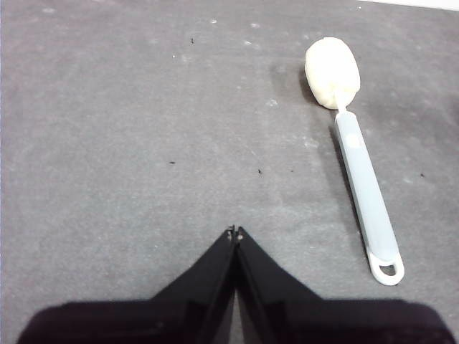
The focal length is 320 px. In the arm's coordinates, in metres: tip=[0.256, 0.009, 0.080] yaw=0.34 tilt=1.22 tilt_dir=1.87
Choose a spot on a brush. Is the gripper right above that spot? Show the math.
Brush: pixel (363, 179)
Going straight down, the gripper lands at: (220, 317)
Gap right in the picture ≈ 0.103 m
Gap up in the picture ≈ 0.099 m
Picture right, in the arm's axes = (cos(yaw), sin(yaw)) = (cos(0.34), sin(0.34)) = (0.943, 0.333)
Picture up, in the arm's axes = (-sin(yaw), cos(yaw)) = (-0.333, 0.943)
Move = gap right · picture right + gap up · picture up = 0.103 · (0.943, 0.333) + 0.099 · (-0.333, 0.943) = (0.064, 0.128) m
Goal = tip + move = (0.256, 0.009) + (0.064, 0.128) = (0.320, 0.137) m
Length of the move = √(0.064² + 0.128²) = 0.143 m
Lined up (within 0.02 m)? 0.143 ≥ 0.02, so no
